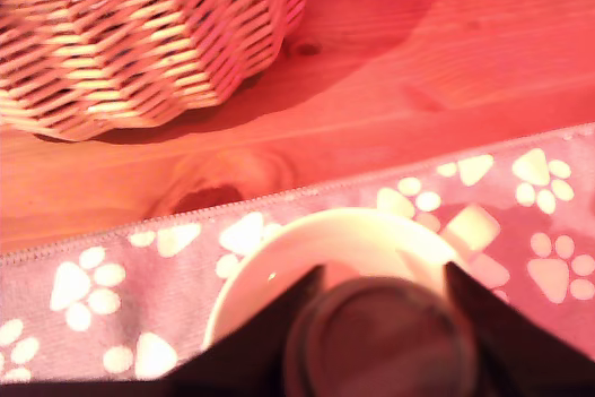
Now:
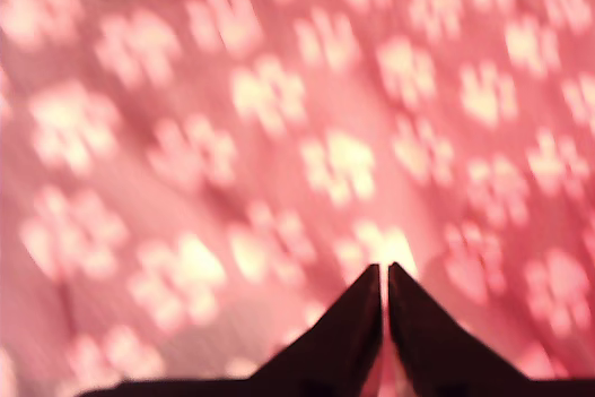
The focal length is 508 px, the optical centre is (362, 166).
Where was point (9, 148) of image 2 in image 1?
out of view
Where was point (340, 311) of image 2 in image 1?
on the gripper
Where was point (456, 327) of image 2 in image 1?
on the gripper
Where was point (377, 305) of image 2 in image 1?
on the gripper
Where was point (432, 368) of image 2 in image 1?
on the gripper
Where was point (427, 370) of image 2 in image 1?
on the gripper
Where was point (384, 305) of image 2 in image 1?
on the gripper
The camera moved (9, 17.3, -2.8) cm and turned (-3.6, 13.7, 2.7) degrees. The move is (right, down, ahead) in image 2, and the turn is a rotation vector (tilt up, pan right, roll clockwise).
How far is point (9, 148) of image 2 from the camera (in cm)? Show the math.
In image 1: out of view, so can't triangulate
Depth ~ 20.1 cm
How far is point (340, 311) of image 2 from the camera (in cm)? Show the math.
In image 1: it moves with the camera, so can't triangulate
Depth ~ 10.0 cm
